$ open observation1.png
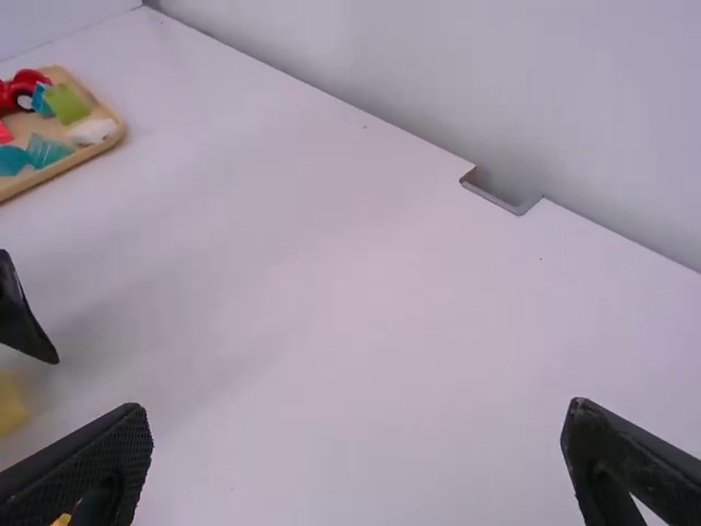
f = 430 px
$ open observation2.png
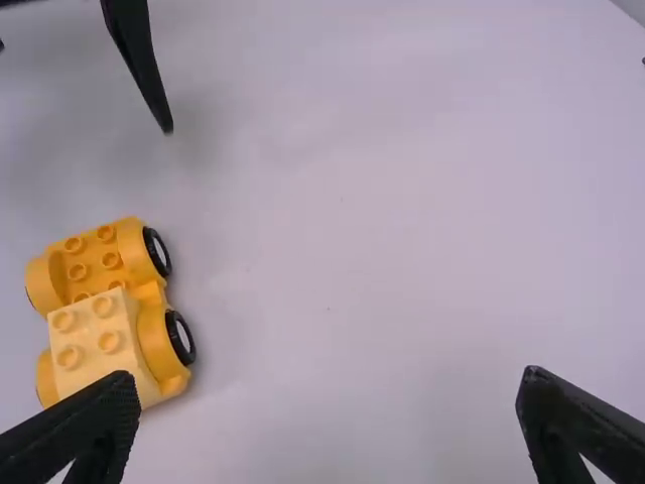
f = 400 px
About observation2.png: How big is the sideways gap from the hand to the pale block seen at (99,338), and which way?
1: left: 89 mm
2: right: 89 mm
1: left: 89 mm
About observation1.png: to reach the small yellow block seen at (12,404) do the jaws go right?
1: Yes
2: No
2: No
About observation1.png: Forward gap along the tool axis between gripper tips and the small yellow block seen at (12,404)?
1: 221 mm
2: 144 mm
2: 144 mm
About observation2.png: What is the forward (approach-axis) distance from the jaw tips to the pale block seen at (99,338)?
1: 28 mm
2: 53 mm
2: 53 mm
